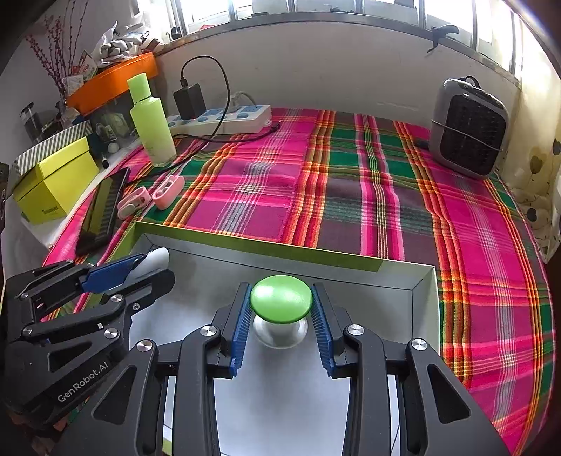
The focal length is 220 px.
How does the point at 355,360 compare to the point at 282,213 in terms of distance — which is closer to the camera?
the point at 355,360

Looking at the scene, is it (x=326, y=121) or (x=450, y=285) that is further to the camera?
(x=326, y=121)

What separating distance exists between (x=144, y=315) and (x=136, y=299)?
6.1 centimetres

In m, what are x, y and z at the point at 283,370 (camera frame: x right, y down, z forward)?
(0.003, 0.084, 0.116)

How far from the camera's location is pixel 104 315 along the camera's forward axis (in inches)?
2.90

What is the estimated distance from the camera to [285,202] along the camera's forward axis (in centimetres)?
20.6

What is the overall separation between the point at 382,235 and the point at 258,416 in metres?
0.167

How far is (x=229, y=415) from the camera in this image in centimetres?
9.8

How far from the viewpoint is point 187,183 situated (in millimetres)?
245

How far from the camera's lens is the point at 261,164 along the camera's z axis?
0.251 meters

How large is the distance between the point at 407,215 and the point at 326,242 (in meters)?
0.088

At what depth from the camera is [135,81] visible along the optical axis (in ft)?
0.610

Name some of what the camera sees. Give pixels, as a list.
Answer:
- yellow box (56, 182)

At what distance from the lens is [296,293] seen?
108 mm

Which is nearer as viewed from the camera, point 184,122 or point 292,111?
point 184,122

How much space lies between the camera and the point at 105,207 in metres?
0.231

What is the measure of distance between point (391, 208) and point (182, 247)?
0.635 ft

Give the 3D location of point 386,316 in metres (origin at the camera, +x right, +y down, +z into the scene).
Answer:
(0.074, 0.055, 0.128)
